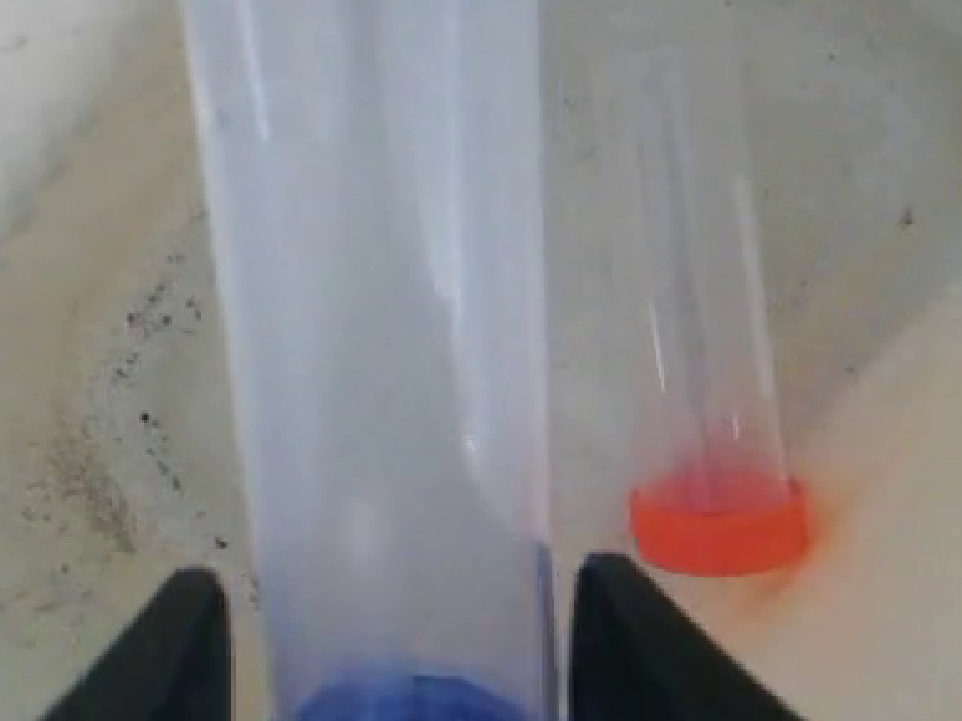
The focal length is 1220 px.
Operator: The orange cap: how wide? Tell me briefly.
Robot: The orange cap has a width of 2.2cm.
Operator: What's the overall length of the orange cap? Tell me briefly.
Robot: In the real world, the longest dimension of the orange cap is about 3.8cm.
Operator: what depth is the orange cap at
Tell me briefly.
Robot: Along the camera's viewing axis, the orange cap is 25.9cm out.
